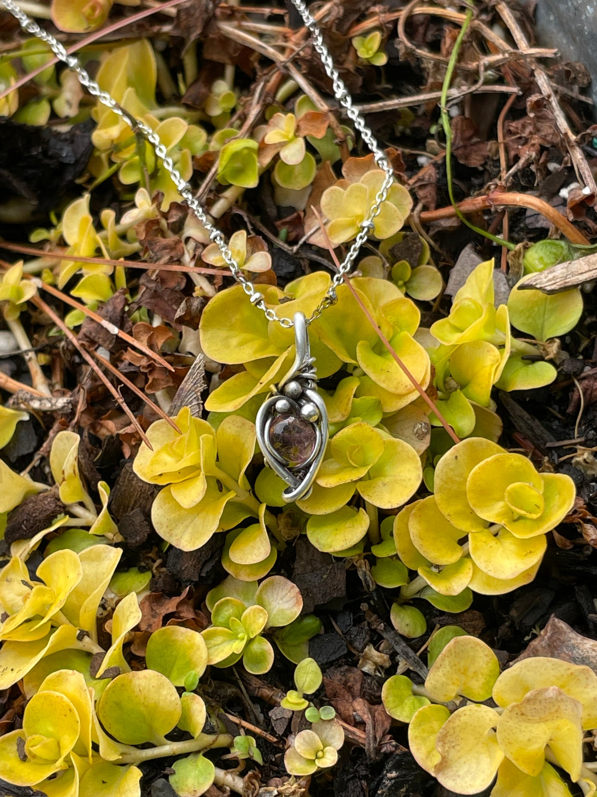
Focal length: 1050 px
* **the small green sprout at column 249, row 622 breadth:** 1.4 cm
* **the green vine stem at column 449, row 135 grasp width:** 0.1 cm
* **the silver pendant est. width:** 1.2 cm
